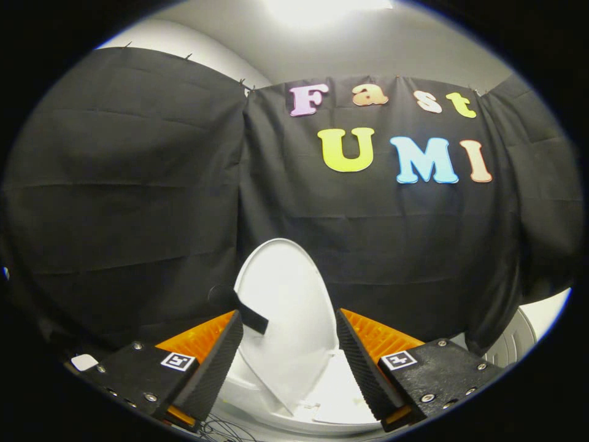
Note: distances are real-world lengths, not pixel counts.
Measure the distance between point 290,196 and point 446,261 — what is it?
939 mm

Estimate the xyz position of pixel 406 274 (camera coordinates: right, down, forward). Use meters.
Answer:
(0.572, 0.305, 0.881)

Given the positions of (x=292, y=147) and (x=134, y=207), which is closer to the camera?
(x=134, y=207)

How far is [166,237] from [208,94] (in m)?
0.964

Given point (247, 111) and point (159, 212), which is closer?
point (159, 212)

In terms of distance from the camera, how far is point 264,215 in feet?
3.587

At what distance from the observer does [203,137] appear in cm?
89.8

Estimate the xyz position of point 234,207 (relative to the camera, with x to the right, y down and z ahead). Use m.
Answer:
(-0.327, -0.085, 1.065)

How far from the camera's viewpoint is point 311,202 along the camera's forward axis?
3.373 ft

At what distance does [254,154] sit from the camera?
1113 millimetres

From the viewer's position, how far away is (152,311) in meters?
0.635

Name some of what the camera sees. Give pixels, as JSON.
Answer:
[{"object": "white toilet lid", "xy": [285, 306]}]

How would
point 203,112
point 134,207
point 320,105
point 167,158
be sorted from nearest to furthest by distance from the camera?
point 134,207 → point 167,158 → point 203,112 → point 320,105

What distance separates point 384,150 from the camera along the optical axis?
36.47 inches

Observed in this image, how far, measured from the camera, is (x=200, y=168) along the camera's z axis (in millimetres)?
897

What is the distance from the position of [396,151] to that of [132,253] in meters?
1.346

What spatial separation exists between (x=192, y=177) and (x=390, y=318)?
4.357 feet

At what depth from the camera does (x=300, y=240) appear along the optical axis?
40.93 inches
